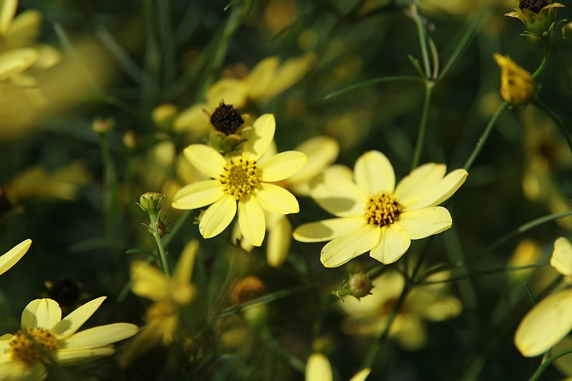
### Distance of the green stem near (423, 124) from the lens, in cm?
22.5cm or so.

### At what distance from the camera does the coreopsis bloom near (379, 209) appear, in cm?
About 22.6cm.

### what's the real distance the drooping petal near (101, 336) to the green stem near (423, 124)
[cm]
It comes to 9.7cm.

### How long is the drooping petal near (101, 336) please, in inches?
0.7in.

